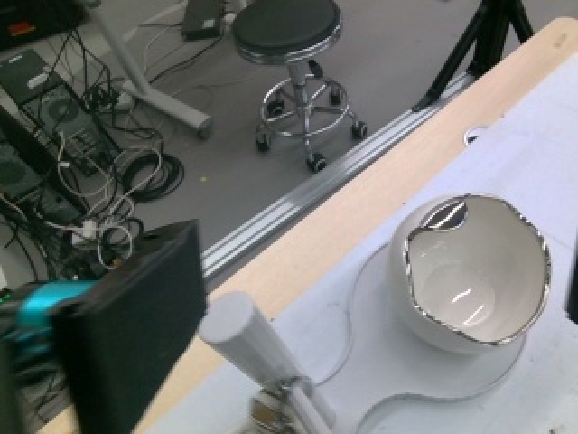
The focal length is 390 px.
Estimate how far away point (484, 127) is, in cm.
54.5
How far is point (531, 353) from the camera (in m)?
0.356
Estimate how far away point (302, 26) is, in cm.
105.4
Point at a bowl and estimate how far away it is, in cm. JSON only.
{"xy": [466, 261], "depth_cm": 37.7}
